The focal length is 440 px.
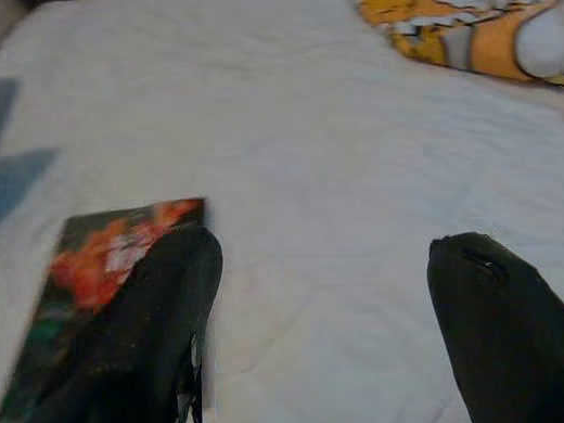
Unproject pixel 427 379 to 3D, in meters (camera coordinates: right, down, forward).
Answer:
(0.105, 0.121, 0.316)

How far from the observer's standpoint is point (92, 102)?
2.178ft

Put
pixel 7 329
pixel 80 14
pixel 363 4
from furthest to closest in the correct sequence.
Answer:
pixel 80 14 > pixel 363 4 > pixel 7 329

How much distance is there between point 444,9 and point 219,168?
50.8 centimetres

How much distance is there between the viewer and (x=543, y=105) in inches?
20.59

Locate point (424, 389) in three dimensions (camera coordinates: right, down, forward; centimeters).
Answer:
(10.2, 12.8, 31.3)

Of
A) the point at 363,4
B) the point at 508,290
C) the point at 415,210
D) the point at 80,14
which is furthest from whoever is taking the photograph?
the point at 80,14

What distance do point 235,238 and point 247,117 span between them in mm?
218

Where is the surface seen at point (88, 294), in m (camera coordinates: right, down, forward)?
(-0.162, 0.070, 0.373)

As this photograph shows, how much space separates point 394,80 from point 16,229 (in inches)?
19.38

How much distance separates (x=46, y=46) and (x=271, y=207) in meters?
0.697

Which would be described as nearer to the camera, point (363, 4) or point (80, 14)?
point (363, 4)

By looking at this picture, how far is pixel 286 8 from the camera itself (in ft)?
2.846

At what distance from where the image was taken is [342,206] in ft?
1.436

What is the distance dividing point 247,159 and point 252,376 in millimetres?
262

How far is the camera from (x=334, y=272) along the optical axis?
379 mm

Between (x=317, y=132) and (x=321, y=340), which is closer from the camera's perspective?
(x=321, y=340)

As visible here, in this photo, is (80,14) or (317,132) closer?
(317,132)

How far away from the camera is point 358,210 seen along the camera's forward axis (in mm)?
430

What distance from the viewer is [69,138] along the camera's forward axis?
59.0cm

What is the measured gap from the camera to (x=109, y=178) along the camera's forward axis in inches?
20.10

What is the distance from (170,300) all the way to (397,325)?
0.302m

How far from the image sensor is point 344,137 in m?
0.525
